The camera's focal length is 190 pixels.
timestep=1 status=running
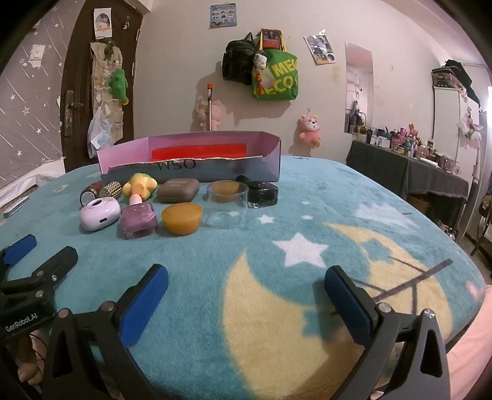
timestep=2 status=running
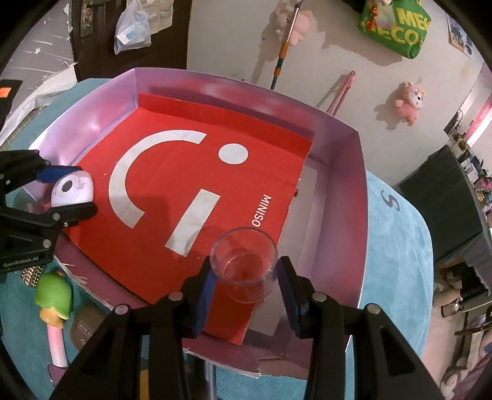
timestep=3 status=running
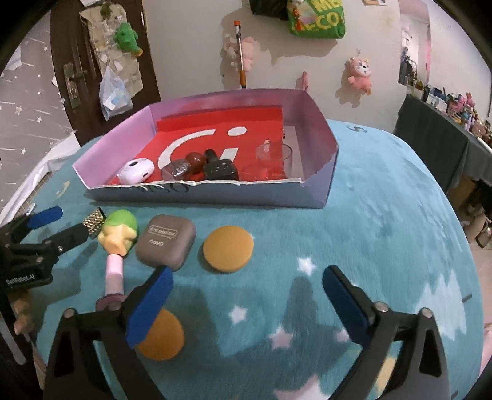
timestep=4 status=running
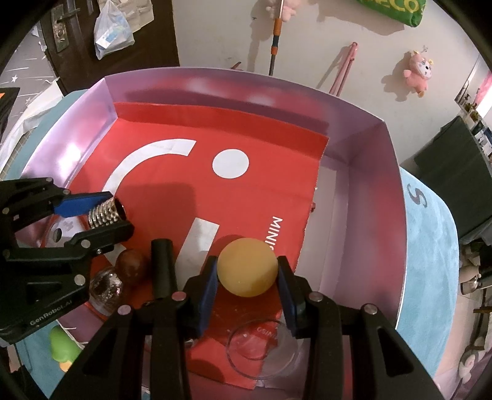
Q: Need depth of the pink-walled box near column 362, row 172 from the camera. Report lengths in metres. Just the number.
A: 0.136
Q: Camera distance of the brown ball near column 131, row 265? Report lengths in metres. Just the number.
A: 0.105
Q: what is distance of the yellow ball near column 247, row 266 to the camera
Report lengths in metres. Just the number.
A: 0.111
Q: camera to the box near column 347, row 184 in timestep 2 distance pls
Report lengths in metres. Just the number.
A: 0.152
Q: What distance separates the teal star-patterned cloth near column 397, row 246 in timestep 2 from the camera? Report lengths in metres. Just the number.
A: 0.185
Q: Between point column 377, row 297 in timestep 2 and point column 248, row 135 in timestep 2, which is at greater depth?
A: point column 248, row 135 in timestep 2
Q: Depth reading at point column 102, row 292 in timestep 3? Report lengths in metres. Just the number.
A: 0.127
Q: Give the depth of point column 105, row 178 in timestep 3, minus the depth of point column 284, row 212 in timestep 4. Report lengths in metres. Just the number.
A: 0.088
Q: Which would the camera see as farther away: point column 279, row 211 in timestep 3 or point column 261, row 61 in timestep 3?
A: point column 261, row 61 in timestep 3
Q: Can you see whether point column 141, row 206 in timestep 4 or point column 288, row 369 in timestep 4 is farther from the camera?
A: point column 141, row 206 in timestep 4
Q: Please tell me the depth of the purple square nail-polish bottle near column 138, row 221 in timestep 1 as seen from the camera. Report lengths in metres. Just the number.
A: 0.144
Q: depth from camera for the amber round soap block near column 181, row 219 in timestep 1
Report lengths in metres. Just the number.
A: 0.148
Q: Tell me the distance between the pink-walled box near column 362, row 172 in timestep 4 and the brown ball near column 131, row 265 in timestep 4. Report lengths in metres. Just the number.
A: 0.191
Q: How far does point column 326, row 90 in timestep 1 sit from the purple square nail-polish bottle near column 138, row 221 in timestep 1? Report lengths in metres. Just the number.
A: 1.580
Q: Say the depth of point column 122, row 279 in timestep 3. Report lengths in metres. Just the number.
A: 0.130
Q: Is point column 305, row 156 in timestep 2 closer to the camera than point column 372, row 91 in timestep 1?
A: yep
